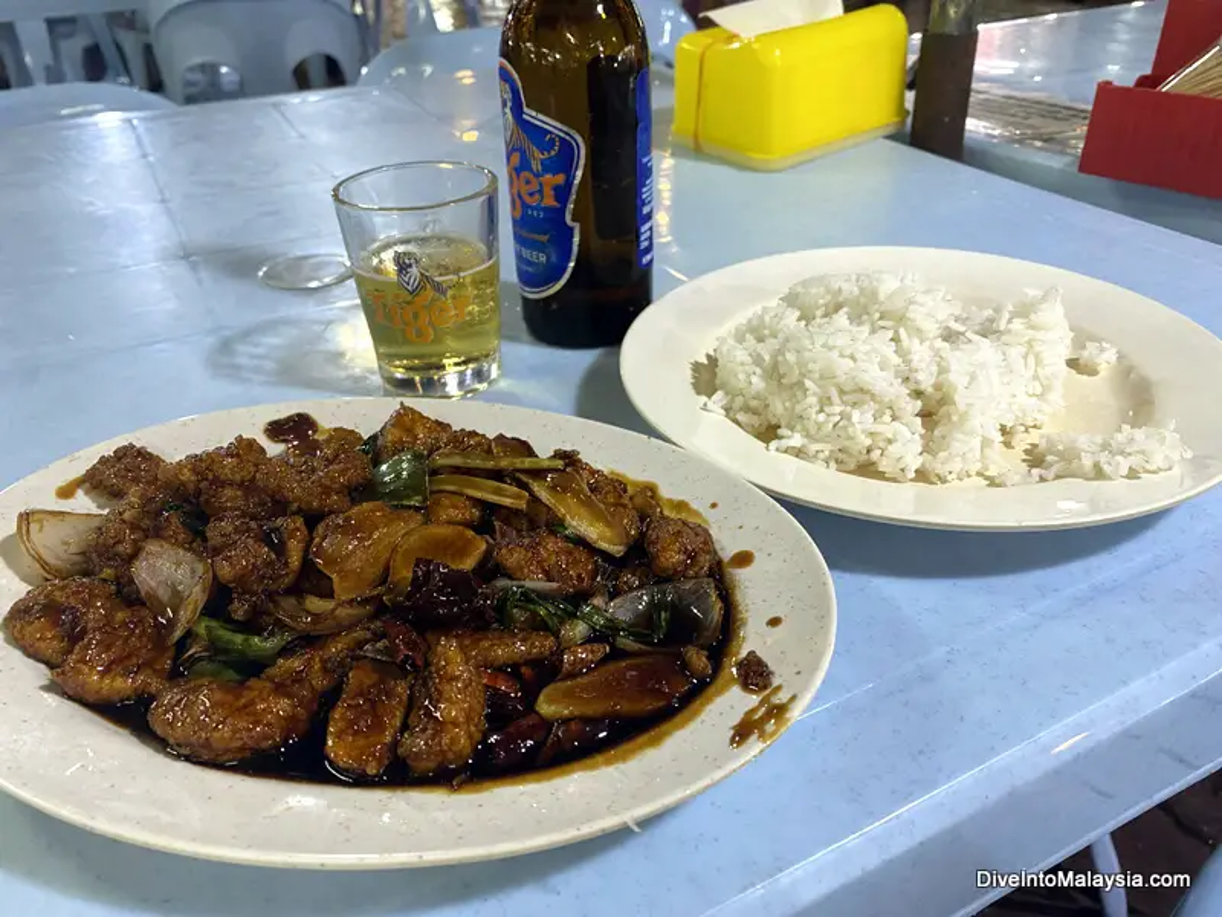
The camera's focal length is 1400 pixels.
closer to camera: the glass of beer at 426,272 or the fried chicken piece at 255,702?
fried chicken piece
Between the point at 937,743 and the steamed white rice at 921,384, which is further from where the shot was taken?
steamed white rice at 921,384
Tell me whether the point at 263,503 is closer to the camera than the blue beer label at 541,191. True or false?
true
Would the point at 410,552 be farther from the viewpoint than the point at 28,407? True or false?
false
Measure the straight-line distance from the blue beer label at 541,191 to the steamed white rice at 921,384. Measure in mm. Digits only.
175
